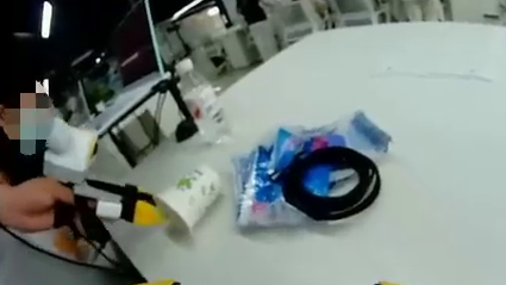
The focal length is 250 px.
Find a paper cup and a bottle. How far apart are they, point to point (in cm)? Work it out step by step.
Paper cup: pixel (185, 202), depth ≈ 30.1 cm
Bottle: pixel (199, 94), depth ≈ 43.6 cm
Gap in the image plane ≈ 17.6 cm
Depth gap = 43.6 - 30.1 = 13.5 cm
Straight-line distance = √(gap in the image plane² + depth gap²) = √(17.6² + 13.5²) = 22.2 cm
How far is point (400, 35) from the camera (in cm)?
69.6
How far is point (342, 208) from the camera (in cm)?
24.5
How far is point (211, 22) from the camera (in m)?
4.122
